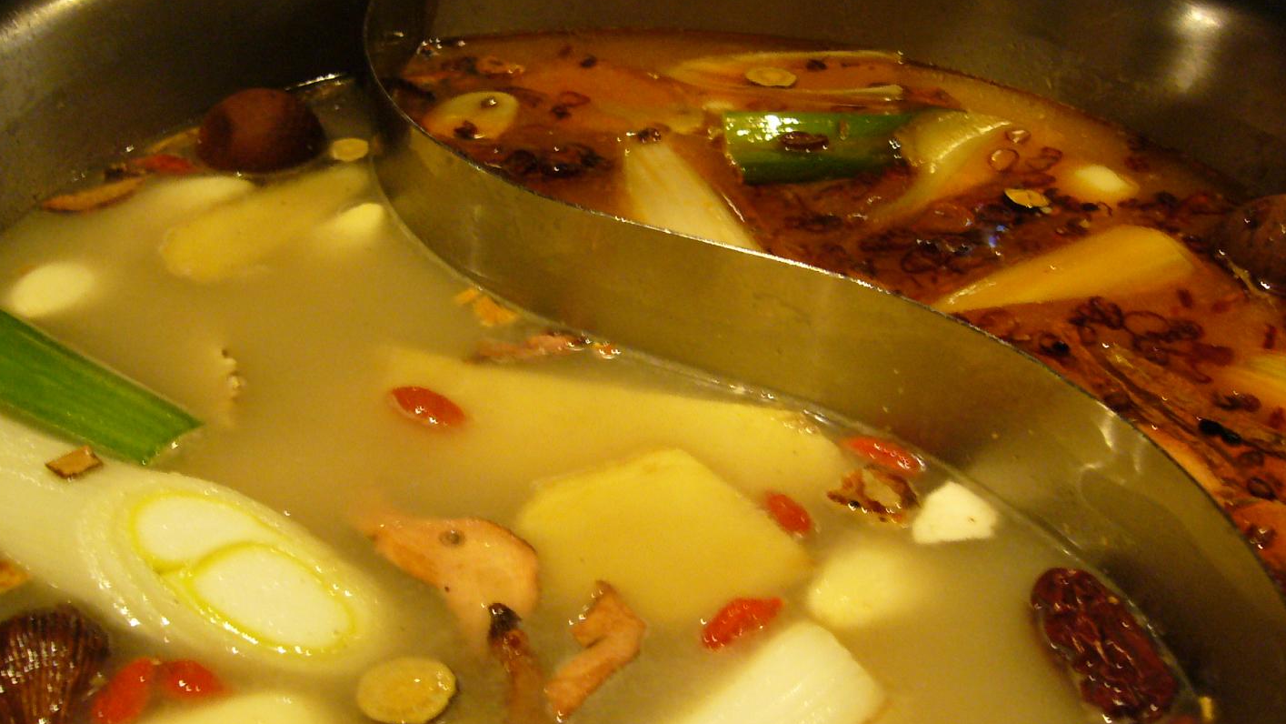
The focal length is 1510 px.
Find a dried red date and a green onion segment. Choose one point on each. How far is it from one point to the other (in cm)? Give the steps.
Dried red date: at (1102, 646), depth ≈ 24.1 cm
Green onion segment: at (812, 144), depth ≈ 33.7 cm
Gap across the image ≈ 9.9 cm
Depth gap = 33.7 - 24.1 = 9.6 cm
Distance = √(gap across the image² + depth gap²) = √(9.9² + 9.6²) = 13.8 cm
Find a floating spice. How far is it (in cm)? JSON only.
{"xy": [40, 681], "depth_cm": 22.3}
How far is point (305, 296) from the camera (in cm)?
30.8
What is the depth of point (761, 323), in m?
0.29
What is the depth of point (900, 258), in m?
0.31
